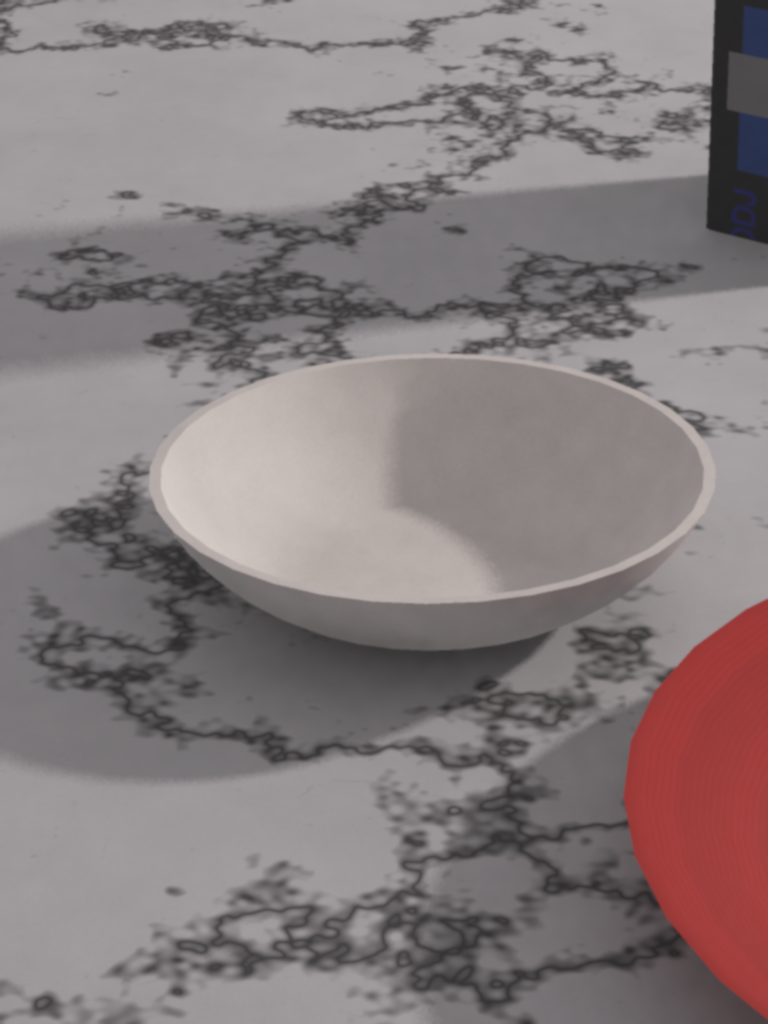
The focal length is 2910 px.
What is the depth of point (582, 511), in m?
0.778
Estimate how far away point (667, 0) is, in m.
1.215
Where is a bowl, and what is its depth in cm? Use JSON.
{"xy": [432, 496], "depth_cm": 79.5}
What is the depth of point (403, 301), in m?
0.930
